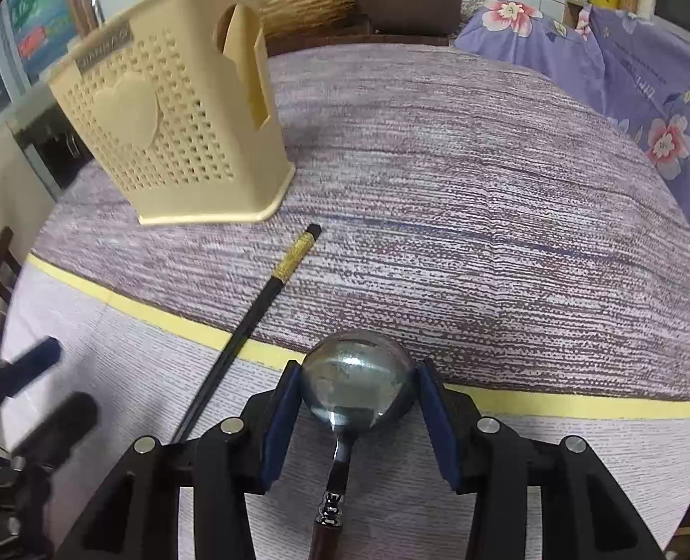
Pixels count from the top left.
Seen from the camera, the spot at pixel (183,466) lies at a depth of 6 centimeters.
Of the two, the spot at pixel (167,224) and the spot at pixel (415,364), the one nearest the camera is the spot at pixel (415,364).
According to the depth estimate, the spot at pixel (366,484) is 10 centimeters from the camera.
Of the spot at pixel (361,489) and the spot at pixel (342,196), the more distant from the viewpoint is the spot at pixel (342,196).
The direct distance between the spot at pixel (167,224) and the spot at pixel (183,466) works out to 19 centimeters.
